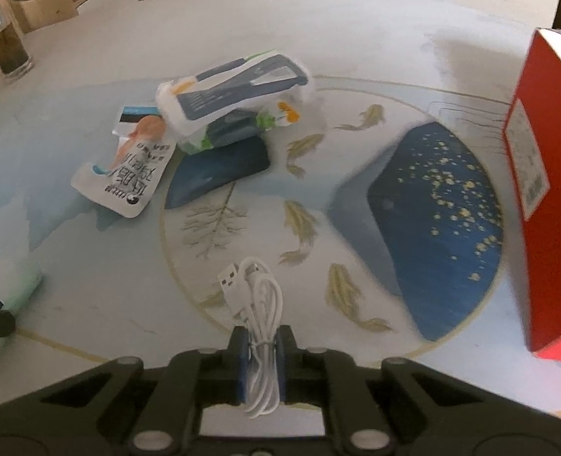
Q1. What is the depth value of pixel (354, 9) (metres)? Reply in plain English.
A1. Pixel (354, 9) has a depth from the camera of 0.45 metres.

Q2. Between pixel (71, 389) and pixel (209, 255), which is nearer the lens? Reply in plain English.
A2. Between pixel (209, 255) and pixel (71, 389), the lens is nearest to pixel (71, 389).

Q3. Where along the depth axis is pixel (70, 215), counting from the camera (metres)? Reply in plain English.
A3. Seen from the camera, pixel (70, 215) lies at a depth of 0.26 metres.

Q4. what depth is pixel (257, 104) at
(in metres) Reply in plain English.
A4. Pixel (257, 104) appears at a camera distance of 0.24 metres.

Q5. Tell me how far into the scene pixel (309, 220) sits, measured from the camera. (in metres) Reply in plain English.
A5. Relative to the camera, pixel (309, 220) sits at a depth of 0.24 metres.

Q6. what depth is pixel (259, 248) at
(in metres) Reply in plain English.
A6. The distance from the camera to pixel (259, 248) is 0.23 metres.

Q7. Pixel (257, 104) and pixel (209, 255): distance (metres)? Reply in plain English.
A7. Measured point to point, pixel (257, 104) and pixel (209, 255) are 0.11 metres apart.

